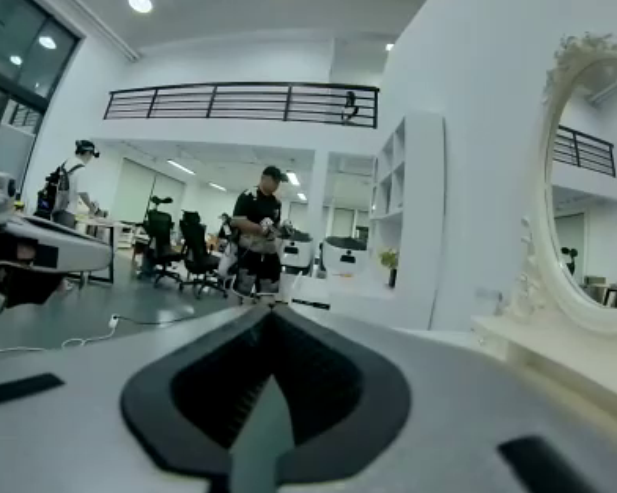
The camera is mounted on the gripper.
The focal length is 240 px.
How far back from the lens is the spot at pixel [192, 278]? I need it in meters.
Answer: It's 3.524 meters away.
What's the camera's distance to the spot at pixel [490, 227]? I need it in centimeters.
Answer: Its depth is about 89.0 centimeters.
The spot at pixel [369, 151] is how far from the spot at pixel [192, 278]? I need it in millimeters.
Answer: Straight line: 3430 millimeters.
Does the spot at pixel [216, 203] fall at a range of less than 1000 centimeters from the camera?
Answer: yes
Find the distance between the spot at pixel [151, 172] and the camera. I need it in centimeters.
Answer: Looks like 516.4 centimeters.
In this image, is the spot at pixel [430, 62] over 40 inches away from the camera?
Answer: yes
